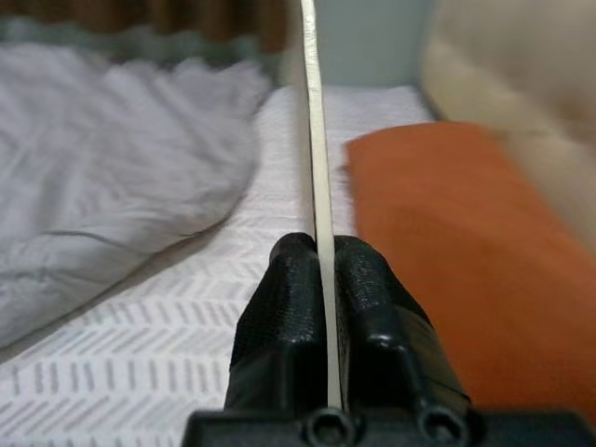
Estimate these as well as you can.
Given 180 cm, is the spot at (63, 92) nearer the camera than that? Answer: yes
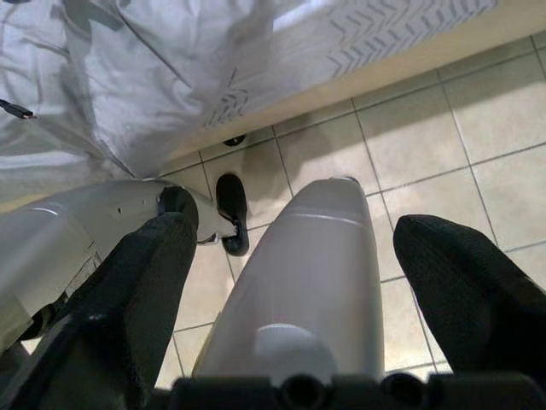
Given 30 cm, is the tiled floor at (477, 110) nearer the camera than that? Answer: no
